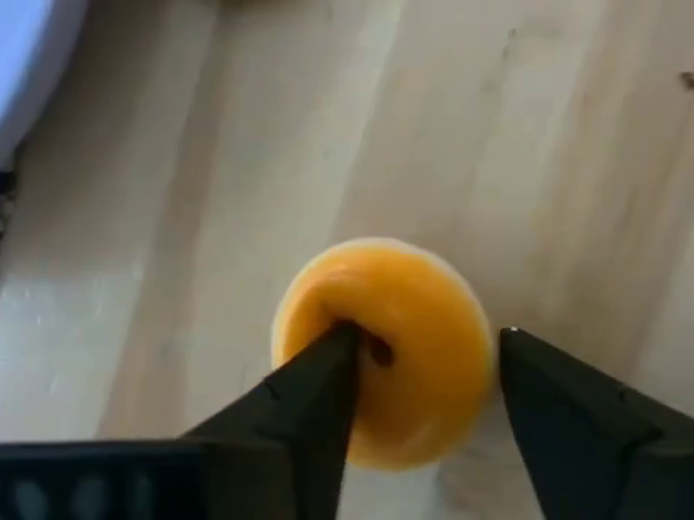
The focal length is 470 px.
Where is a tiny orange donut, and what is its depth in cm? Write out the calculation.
Location: (376, 282)
Endpoints: (317, 258), (461, 438)
Size in the image = sqrt((461 - 317)**2 + (438 - 258)**2) = 231 px
Actual size ~ 5.0 cm
Distance = focal length * actual size / size in the image = 470 * 5.0 / 231 = 10.2 cm
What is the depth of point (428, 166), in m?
0.110
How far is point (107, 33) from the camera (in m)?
0.120
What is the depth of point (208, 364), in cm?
12.2
